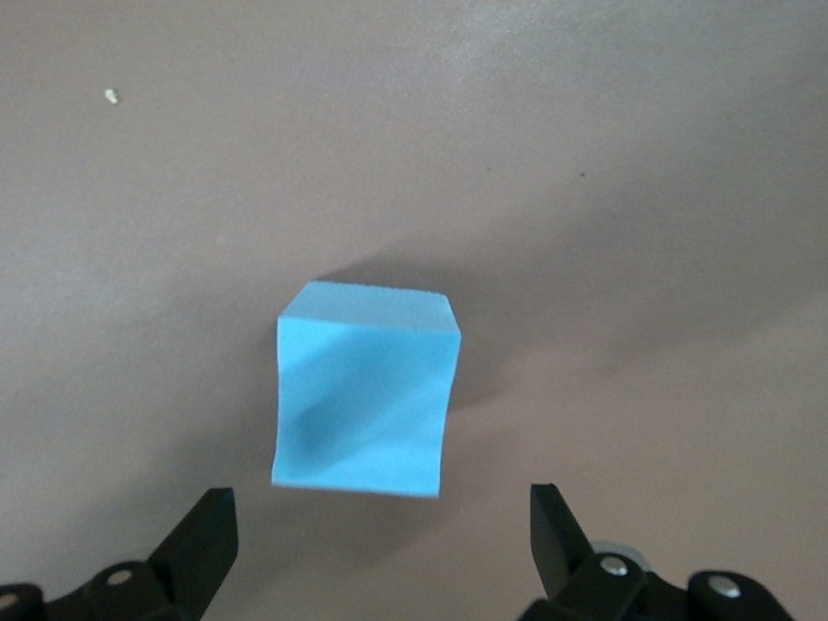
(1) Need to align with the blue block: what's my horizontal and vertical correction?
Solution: Aiming the tool tip at the blue block without moving forward requires 0.4 centimeters left and 4.8 centimeters up.
